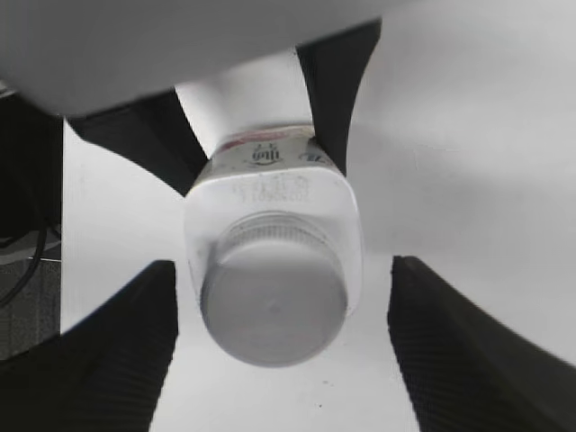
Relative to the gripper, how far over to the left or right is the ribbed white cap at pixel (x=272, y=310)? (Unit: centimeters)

left: 0.4 cm

